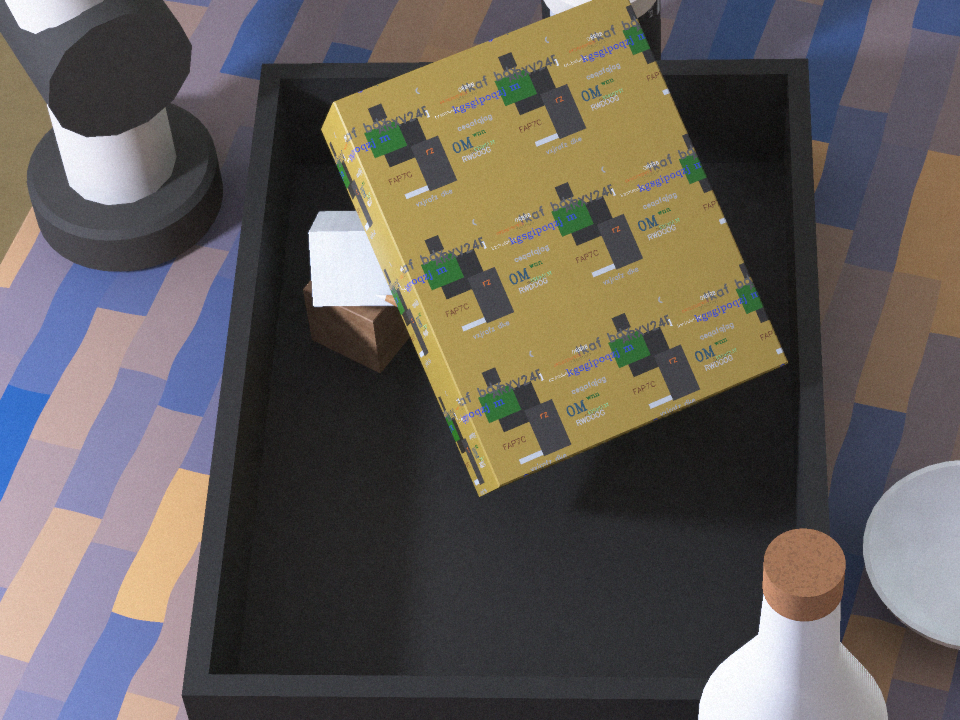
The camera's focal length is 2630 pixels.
### Point (28, 250) further away than point (206, 527)? Return a boolean.
true

### what depth is the box near (550, 240) at
127 centimeters

### I want to know how far point (99, 223) is from the camera.
144 centimeters

### What's the depth to point (338, 616)?
132 centimeters

